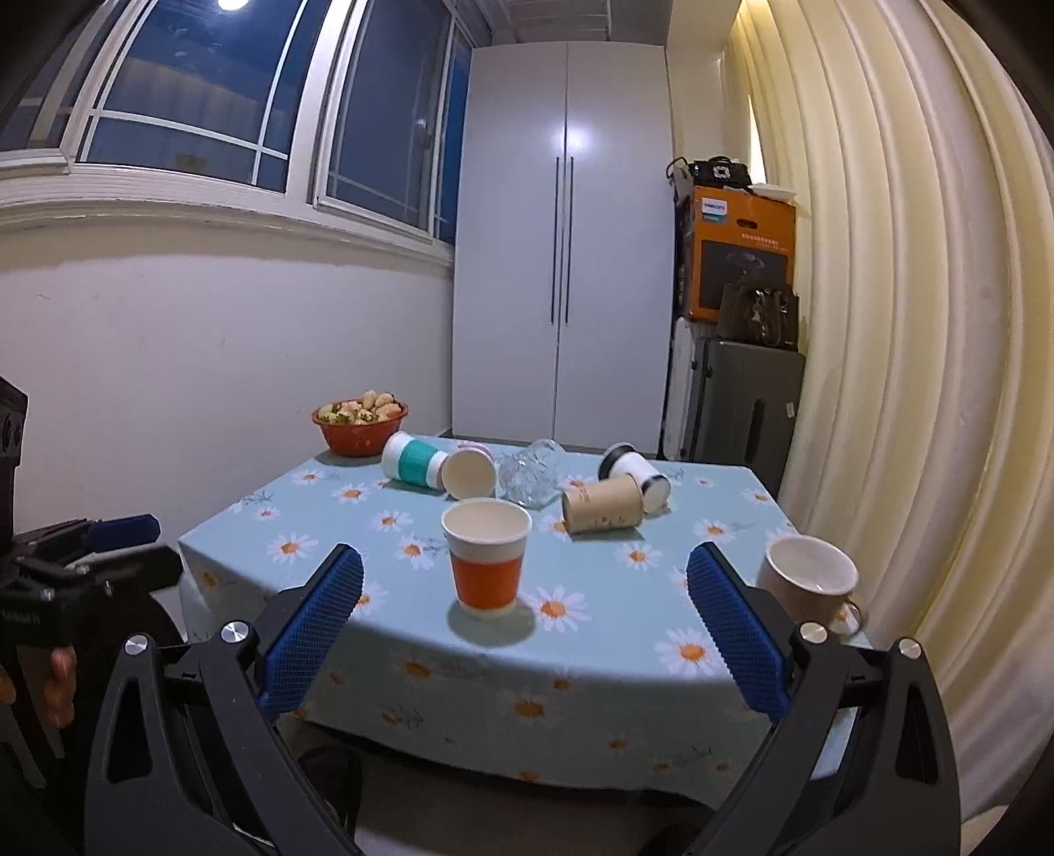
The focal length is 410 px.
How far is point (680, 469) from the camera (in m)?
0.687
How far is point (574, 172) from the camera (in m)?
1.543
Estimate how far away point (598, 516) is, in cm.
46.3
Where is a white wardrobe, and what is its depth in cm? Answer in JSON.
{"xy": [565, 203], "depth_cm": 159.6}
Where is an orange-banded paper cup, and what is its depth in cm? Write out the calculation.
Pixel: (477, 581)
Opposite edges: (449, 550), (521, 564)
Size in pixels = √((521 − 449)² + (564 − 550)²) = 73 px
True size ≈ 5.9 cm
Distance from the camera = focal length × true size ÷ size in pixels = 410 × 5.9 ÷ 73 = 33.1 cm
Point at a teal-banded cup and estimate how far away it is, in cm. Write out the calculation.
Pixel: (408, 459)
Opposite edges: (410, 482), (420, 441)
Size in pixels = √((420 − 410)² + (482 − 441)²) = 42 px
True size ≈ 6.2 cm
Distance from the camera = focal length × true size ÷ size in pixels = 410 × 6.2 ÷ 42 = 60.5 cm
